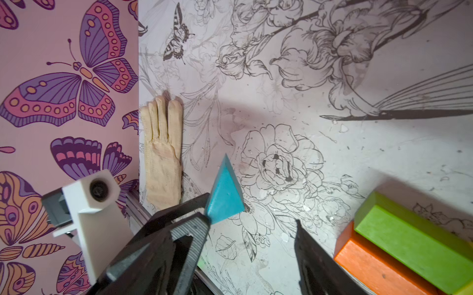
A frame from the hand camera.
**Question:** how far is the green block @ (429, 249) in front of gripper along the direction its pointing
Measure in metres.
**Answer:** 0.012

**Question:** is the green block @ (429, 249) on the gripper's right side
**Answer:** yes

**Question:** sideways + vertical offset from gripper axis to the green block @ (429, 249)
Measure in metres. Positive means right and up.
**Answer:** 0.137, -0.025

